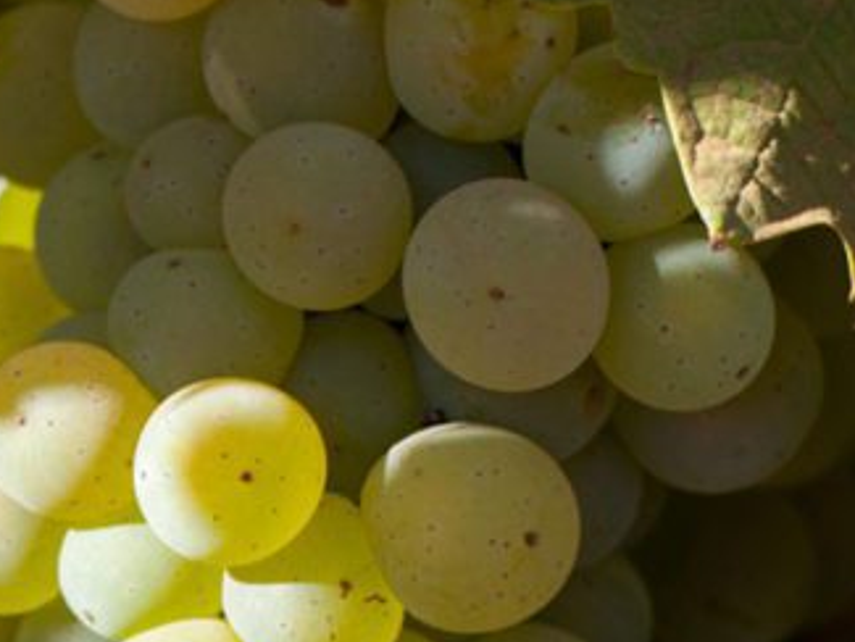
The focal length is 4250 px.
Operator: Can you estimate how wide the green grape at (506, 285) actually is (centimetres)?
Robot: About 1.4 cm
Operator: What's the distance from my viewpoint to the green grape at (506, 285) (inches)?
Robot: About 10.5 in
